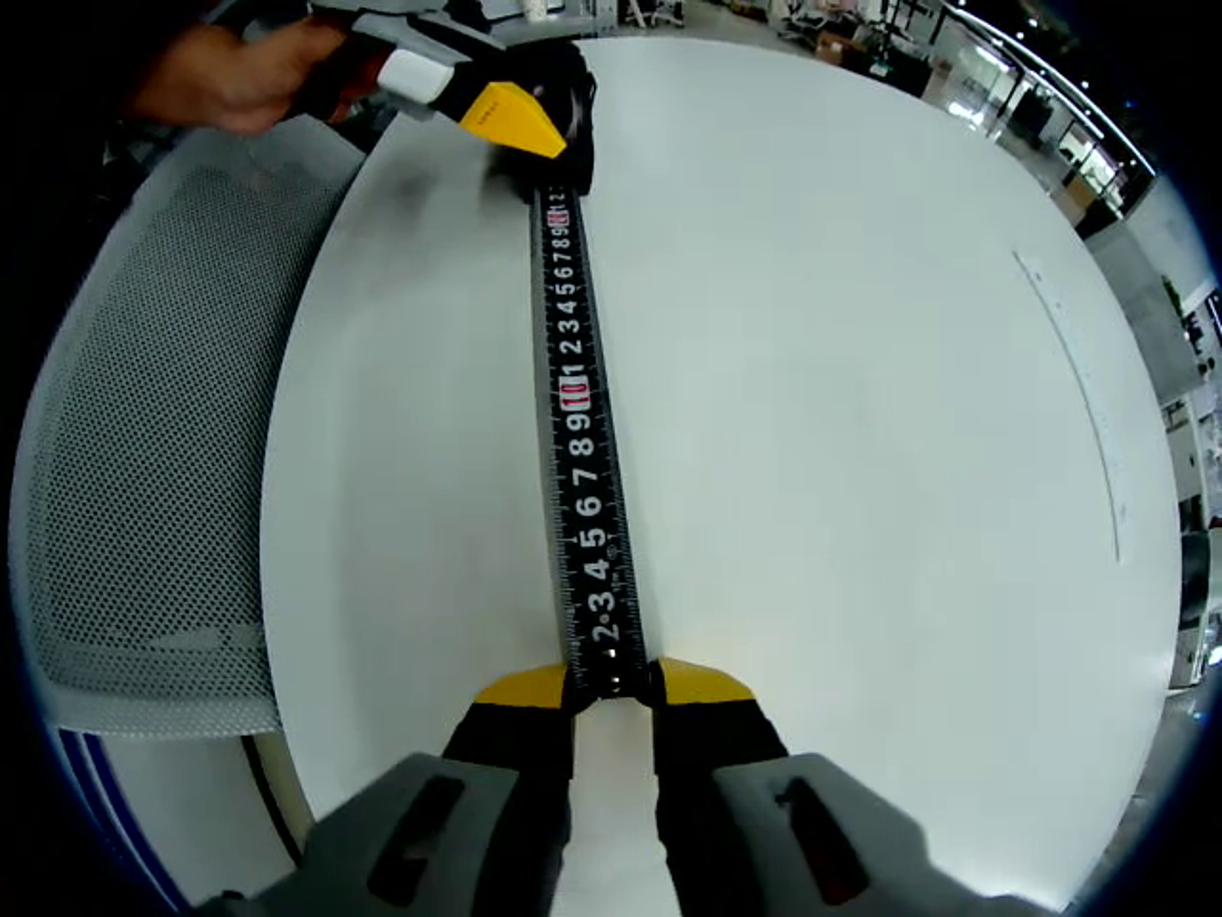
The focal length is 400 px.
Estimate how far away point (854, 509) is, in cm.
13.8
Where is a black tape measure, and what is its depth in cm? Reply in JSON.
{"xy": [608, 663], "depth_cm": 10.5}
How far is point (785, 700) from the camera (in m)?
0.121
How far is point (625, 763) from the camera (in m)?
0.115
